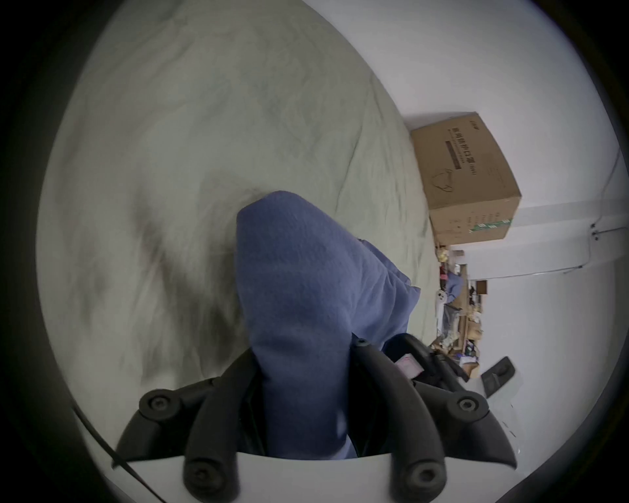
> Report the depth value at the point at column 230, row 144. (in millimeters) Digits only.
114
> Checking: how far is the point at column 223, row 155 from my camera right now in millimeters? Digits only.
110
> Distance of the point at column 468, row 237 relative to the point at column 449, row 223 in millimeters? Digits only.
278
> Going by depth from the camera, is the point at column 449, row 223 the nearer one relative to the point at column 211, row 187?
no
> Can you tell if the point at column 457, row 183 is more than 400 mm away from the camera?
yes
